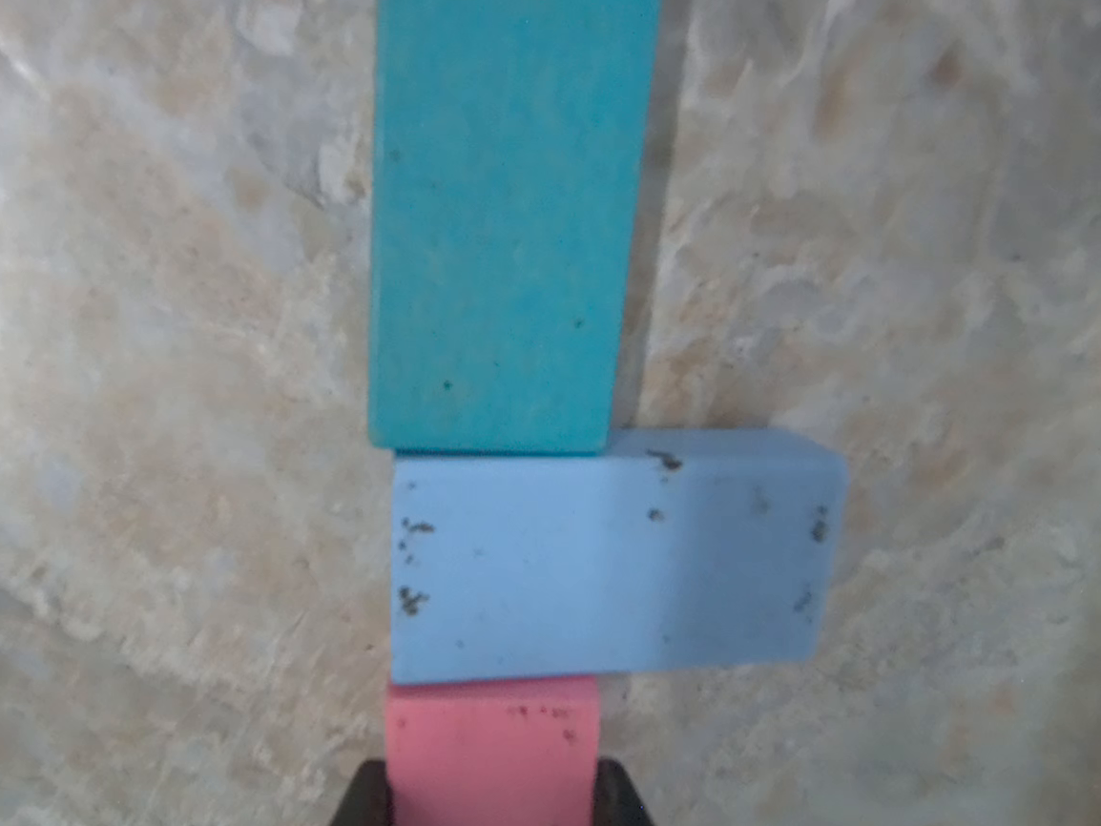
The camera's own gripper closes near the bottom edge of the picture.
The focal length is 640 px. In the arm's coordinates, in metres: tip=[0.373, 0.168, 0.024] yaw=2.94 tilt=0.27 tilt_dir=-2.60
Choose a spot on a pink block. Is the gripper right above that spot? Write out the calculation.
Pink block: at (490, 812)
Where the gripper would land: (502, 798)
Offset right in the picture ≈ -0.003 m
Offset up in the picture ≈ 0.004 m
Picture right, in the arm's axes = (cos(yaw), sin(yaw)) = (cos(2.94), sin(2.94)) = (-0.980, 0.200)
Picture up, in the arm's axes = (-sin(yaw), cos(yaw)) = (-0.200, -0.980)
Move = offset right * picture right + offset up * picture up = -0.003 * (-0.980, 0.200) + 0.004 * (-0.200, -0.980) = (0.002, -0.005) m
Target = tip + move = (0.373, 0.168) + (0.002, -0.005) = (0.375, 0.163) m
Distance to move = sqrt(0.002^2 + (-0.005)^2) = 0.005 m
Lined up (within 0.02 m)? 0.005 < 0.02, so yes
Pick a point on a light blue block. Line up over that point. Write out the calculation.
Light blue block: at (614, 554)
Where the gripper would land: (502, 798)
Offset right in the picture ≈ 0.014 m
Offset up in the picture ≈ 0.037 m
Picture right, in the arm's axes = (cos(yaw), sin(yaw)) = (cos(2.94), sin(2.94)) = (-0.980, 0.200)
Picture up, in the arm's axes = (-sin(yaw), cos(yaw)) = (-0.200, -0.980)
Move = offset right * picture right + offset up * picture up = 0.014 * (-0.980, 0.200) + 0.037 * (-0.200, -0.980) = (-0.021, -0.033) m
Target = tip + move = (0.373, 0.168) + (-0.021, -0.033) = (0.352, 0.135) m
Distance to move = sqrt((-0.021)^2 + (-0.033)^2) = 0.039 m
Lined up before the move (within 0.02 m)? 0.039 >= 0.02, so no
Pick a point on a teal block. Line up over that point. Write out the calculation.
Teal block: at (505, 158)
Where the gripper would land: (502, 798)
Offset right in the picture ≈ -0.001 m
Offset up in the picture ≈ 0.081 m
Picture right, in the arm's axes = (cos(yaw), sin(yaw)) = (cos(2.94), sin(2.94)) = (-0.980, 0.200)
Picture up, in the arm's axes = (-sin(yaw), cos(yaw)) = (-0.200, -0.980)
Move = offset right * picture right + offset up * picture up = -0.001 * (-0.980, 0.200) + 0.081 * (-0.200, -0.980) = (-0.015, -0.080) m
Target = tip + move = (0.373, 0.168) + (-0.015, -0.080) = (0.358, 0.088) m
Distance to move = sqrt((-0.015)^2 + (-0.080)^2) = 0.081 m
Lined up before the move (within 0.02 m)? 0.081 >= 0.02, so no
